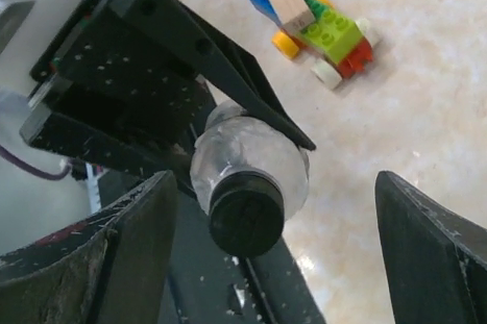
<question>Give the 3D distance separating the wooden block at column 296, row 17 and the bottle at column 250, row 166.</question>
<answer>0.188 m</answer>
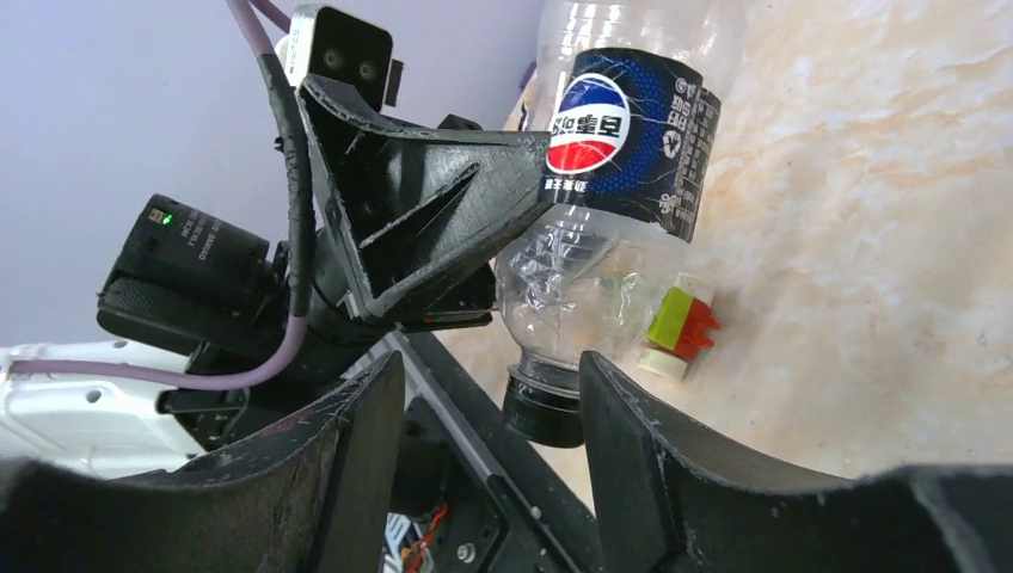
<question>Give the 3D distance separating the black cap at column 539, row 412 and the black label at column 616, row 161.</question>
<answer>0.076 m</answer>
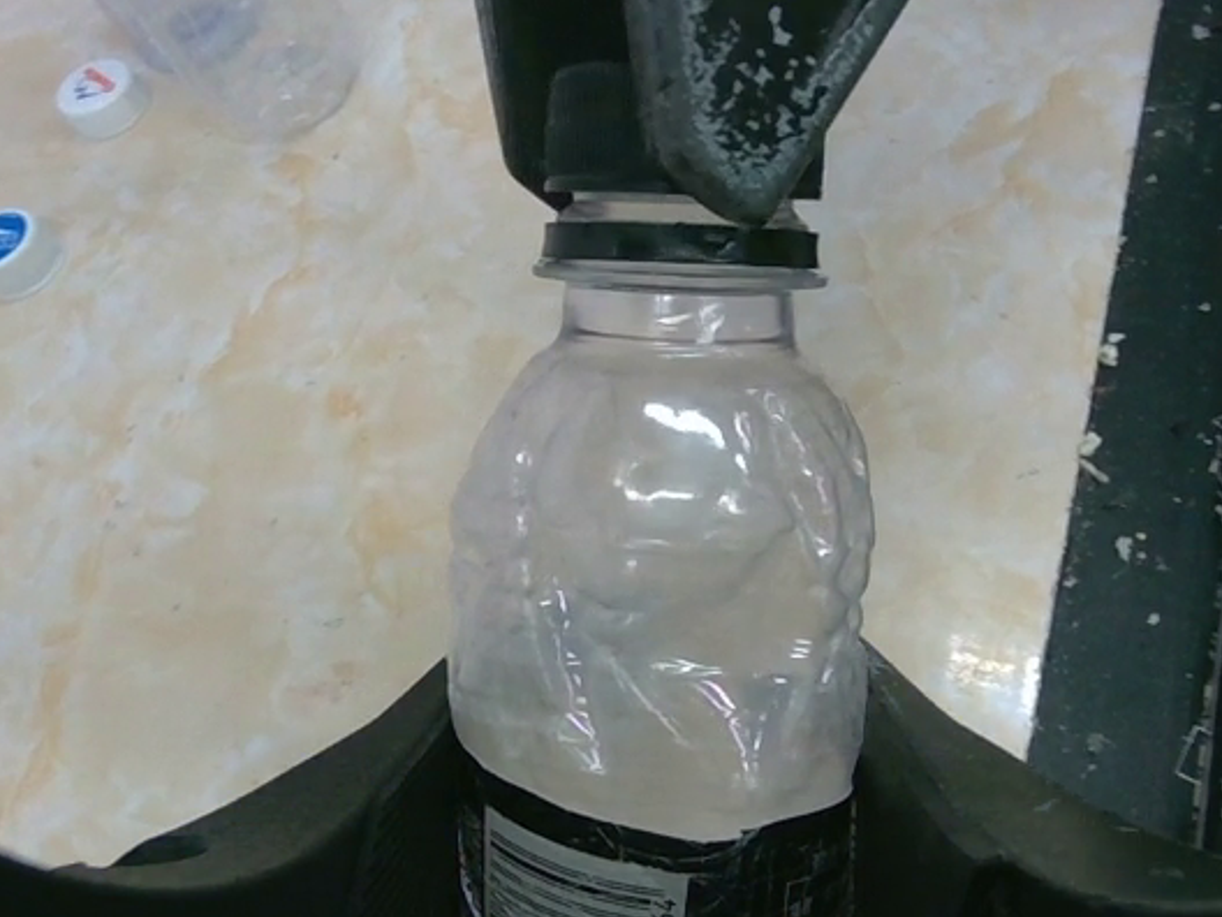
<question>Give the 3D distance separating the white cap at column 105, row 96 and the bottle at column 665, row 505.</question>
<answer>0.387 m</answer>
